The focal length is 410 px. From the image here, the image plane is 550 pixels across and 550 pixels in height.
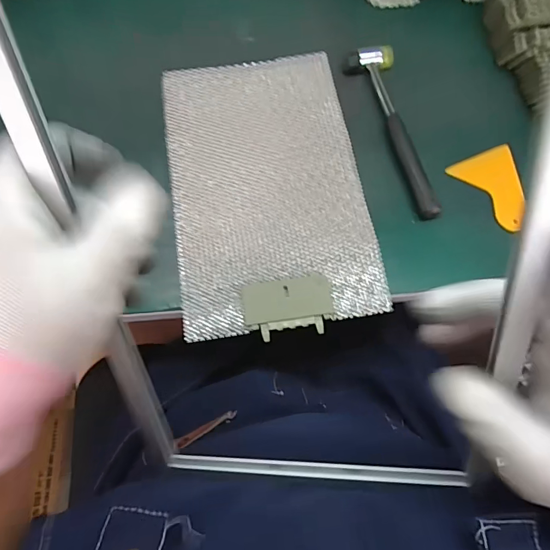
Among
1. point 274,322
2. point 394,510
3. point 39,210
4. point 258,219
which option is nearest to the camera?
point 39,210

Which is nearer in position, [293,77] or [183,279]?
[183,279]

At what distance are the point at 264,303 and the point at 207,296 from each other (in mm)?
56

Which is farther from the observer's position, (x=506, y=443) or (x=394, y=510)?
(x=394, y=510)

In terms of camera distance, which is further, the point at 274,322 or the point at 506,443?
the point at 274,322

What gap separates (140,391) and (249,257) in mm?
203

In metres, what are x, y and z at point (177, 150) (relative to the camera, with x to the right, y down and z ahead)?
(-0.110, -0.141, 0.464)

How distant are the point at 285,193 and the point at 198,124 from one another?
5.36 inches

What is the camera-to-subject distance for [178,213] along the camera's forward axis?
1.418ft

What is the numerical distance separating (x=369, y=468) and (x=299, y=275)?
199 mm

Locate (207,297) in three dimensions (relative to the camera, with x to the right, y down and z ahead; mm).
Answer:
(-66, 22, 400)

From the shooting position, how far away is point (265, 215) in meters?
0.437

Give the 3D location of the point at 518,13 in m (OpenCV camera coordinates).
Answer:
(0.298, -0.320, 0.502)

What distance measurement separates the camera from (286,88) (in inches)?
19.73

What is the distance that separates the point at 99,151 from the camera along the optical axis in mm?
194

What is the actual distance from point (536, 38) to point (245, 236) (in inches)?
16.73

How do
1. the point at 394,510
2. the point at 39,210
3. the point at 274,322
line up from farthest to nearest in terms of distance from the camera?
the point at 274,322
the point at 394,510
the point at 39,210

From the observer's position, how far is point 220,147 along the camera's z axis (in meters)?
0.473

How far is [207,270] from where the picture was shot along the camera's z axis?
1.344ft

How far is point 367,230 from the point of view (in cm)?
42.4

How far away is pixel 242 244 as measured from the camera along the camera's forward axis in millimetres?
421

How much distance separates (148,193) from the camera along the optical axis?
0.562 feet

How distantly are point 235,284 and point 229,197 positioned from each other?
0.103m
